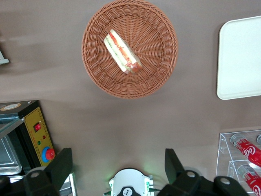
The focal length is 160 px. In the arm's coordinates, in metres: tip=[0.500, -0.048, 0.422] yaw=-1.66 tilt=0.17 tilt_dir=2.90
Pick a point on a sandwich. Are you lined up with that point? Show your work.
Sandwich: pixel (122, 53)
Where the gripper would land: (130, 76)
Offset right in the picture ≈ -0.016 m
Offset up in the picture ≈ 0.081 m
Picture right, in the arm's axes = (cos(yaw), sin(yaw)) = (cos(-1.66), sin(-1.66)) = (-0.089, -0.996)
Picture up, in the arm's axes = (-sin(yaw), cos(yaw)) = (0.996, -0.089)
Move = offset right * picture right + offset up * picture up = -0.016 * (-0.089, -0.996) + 0.081 * (0.996, -0.089) = (0.082, 0.009) m
New position = tip + move = (0.500, -0.048) + (0.082, 0.009) = (0.582, -0.039) m
Length of the move = sqrt(0.082^2 + 0.009^2) = 0.082 m
Lined up (within 0.02 m)? 0.082 >= 0.02, so no
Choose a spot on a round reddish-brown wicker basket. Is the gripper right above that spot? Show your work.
Round reddish-brown wicker basket: pixel (155, 69)
Where the gripper would land: (130, 76)
Offset right in the picture ≈ 0.085 m
Offset up in the picture ≈ 0.024 m
Picture right, in the arm's axes = (cos(yaw), sin(yaw)) = (cos(-1.66), sin(-1.66)) = (-0.089, -0.996)
Picture up, in the arm's axes = (-sin(yaw), cos(yaw)) = (0.996, -0.089)
Move = offset right * picture right + offset up * picture up = 0.085 * (-0.089, -0.996) + 0.024 * (0.996, -0.089) = (0.016, -0.087) m
New position = tip + move = (0.500, -0.048) + (0.016, -0.087) = (0.516, -0.135) m
Length of the move = sqrt(0.016^2 + (-0.087)^2) = 0.088 m
Lined up (within 0.02 m)? 0.088 >= 0.02, so no
